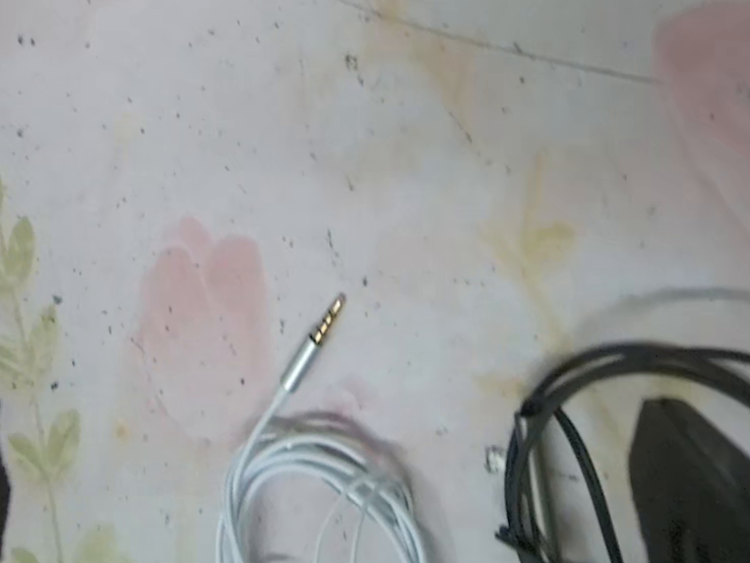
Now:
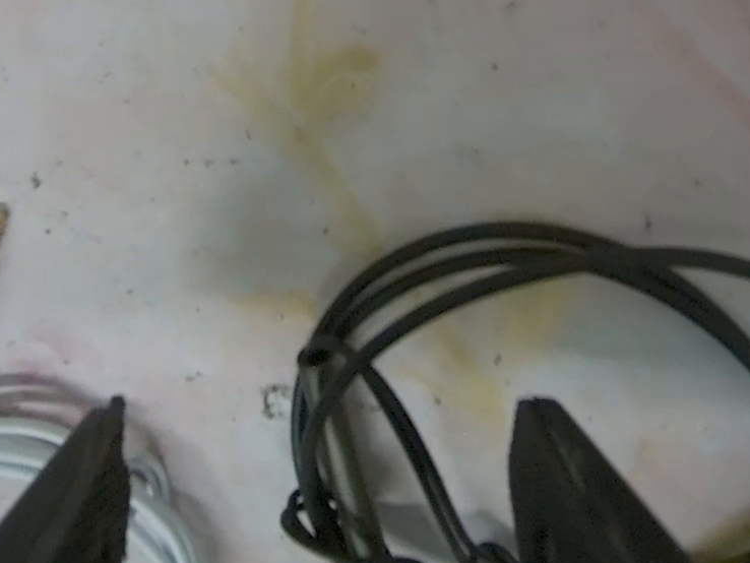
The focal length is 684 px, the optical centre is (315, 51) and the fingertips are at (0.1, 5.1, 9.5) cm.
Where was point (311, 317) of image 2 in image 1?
[522, 396]
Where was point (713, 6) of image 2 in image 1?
out of view
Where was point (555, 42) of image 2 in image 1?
[678, 234]
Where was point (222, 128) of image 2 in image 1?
[478, 262]
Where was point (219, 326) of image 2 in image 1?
[462, 396]
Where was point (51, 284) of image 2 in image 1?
[361, 350]
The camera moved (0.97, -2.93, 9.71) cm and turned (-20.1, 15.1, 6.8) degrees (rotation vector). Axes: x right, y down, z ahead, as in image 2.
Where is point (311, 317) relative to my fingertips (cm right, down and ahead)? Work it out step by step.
Match in image 1: (522, 396)
Lens distortion: small
Corrected for the turn = (522, 396) rotated by (20.1, -15.1, -6.8) degrees = (345, 109)
Shift in y = 109 − 317 = -208 px
Pixels from centre = 109 − 51 = 58 px
Depth = (focal length × move down − pixels from centre × move ahead) / shift = (684 × (-2.93) − 58 × 9.71) / (-208) = (-2004.12 − 563.18) / (-208) = -2567.3 / (-208) = 12.3 cm
Right of the camera ≈ -0.1 cm
Down from the camera ≈ 4.5 cm
From the fingertips = (right, down, depth) − fingertips = (-0.1, 4.5, 12.3) − (0.1, 5.1, 9.5) = (-0.2, -0.6, 2.8) cm
Between the fingers? no
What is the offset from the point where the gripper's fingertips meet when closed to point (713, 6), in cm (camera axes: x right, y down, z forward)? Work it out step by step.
Match in image 1: out of view, so can't triangulate
Depth by eye ≈ 9.2 cm
Right of the camera = (x − centre x) × depth / focal length = (713 − 315) × 9.2 / 684 = 5.4 cm
Down from the camera = (y − centre y) × depth / focal length = (6 − 51) × 9.2 / 684 = -0.6 cm
From the fingertips = (right, down, depth) − fingertips = (5.4, -0.6, 9.2) − (0.1, 5.1, 9.5) = (5.3, -5.7, -0.3) cm
Between the fingers? no
